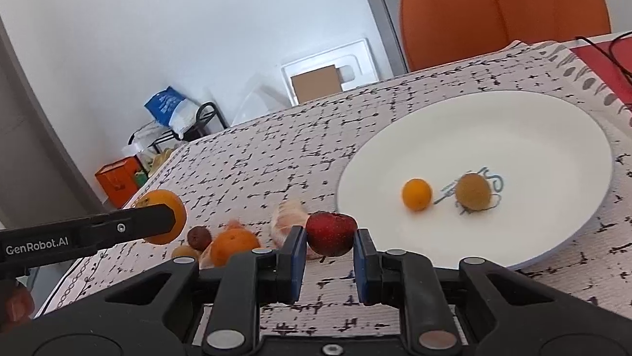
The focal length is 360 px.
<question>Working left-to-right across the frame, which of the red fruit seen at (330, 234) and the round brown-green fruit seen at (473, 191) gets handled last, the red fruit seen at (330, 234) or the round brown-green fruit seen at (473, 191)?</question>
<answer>the round brown-green fruit</answer>
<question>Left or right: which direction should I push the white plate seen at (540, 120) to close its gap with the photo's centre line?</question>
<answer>left</answer>
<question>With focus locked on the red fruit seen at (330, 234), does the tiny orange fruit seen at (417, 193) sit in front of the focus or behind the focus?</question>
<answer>behind the focus</answer>
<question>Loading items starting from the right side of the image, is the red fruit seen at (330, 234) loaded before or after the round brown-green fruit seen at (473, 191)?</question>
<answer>after</answer>
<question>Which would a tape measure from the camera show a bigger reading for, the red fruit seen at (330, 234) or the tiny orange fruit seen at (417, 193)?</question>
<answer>the tiny orange fruit</answer>
